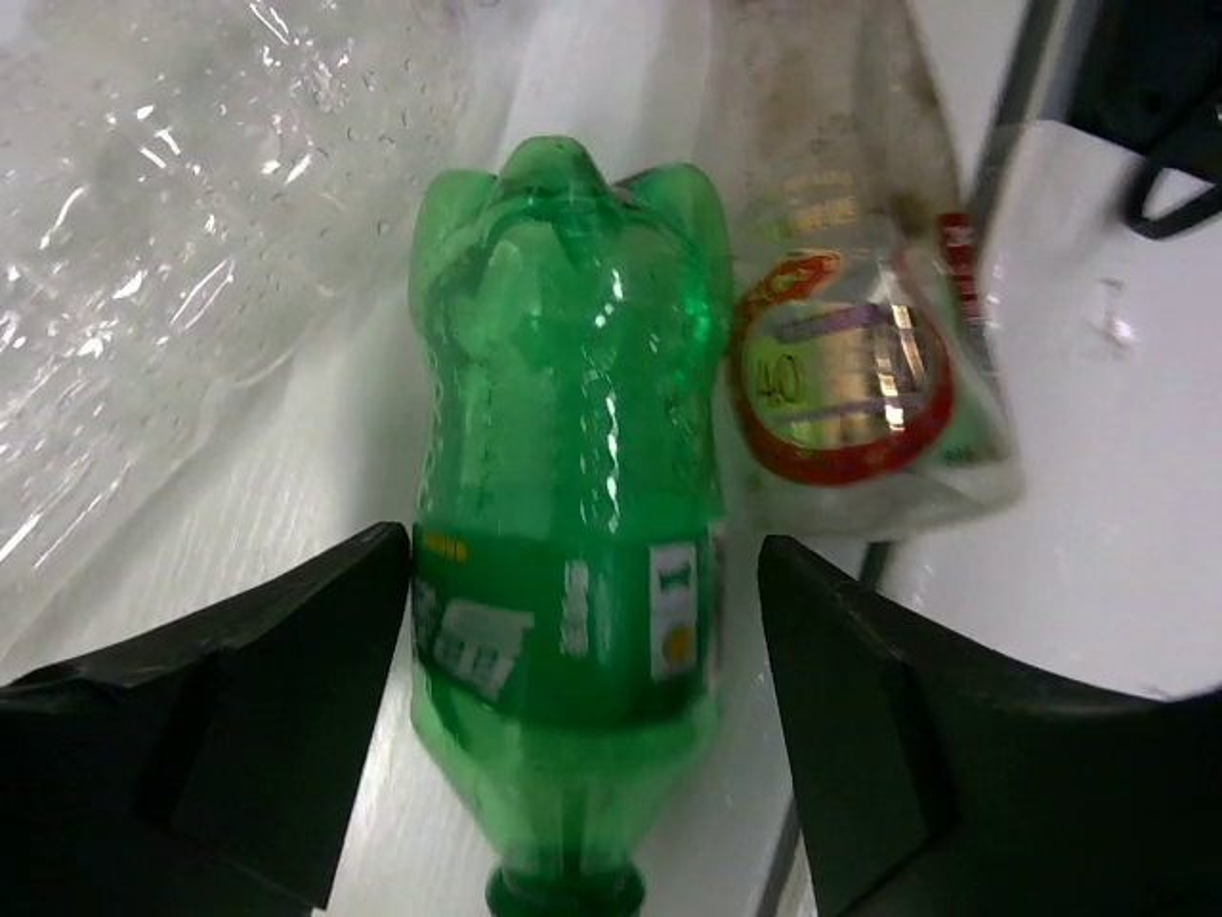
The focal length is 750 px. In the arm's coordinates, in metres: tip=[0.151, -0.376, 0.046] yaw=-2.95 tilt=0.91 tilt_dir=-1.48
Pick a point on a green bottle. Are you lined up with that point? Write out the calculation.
Green bottle: pixel (569, 574)
Spot straight below the gripper: (580, 549)
Offset right in the picture ≈ -0.004 m
Offset up in the picture ≈ -0.001 m
Picture right, in the arm's axes = (cos(yaw), sin(yaw)) = (cos(-2.95), sin(-2.95)) = (-0.982, -0.190)
Picture up, in the arm's axes = (-sin(yaw), cos(yaw)) = (0.190, -0.982)
Move = offset right × picture right + offset up × picture up = -0.004 × (-0.982, -0.190) + (-0.001) × (0.190, -0.982) = (0.004, 0.002) m
Target = tip + move = (0.151, -0.376) + (0.004, 0.002) = (0.155, -0.374) m
Length of the move = √(0.004² + 0.002²) = 0.004 m
Lined up (within 0.02 m)? 0.004 < 0.02, so yes
